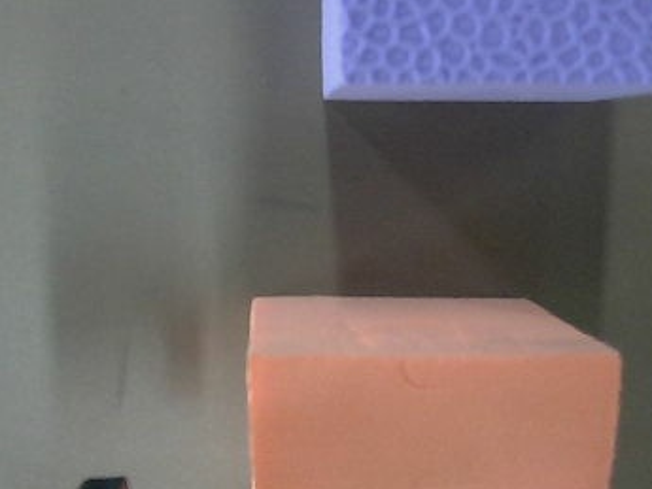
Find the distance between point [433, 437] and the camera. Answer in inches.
about 5.6 inches
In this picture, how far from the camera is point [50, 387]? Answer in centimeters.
about 20.0 centimeters
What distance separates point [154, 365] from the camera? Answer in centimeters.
about 20.1 centimeters
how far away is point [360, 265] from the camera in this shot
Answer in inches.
about 7.9 inches
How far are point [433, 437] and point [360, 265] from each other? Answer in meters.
about 0.066 meters
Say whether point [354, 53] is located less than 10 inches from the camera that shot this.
yes
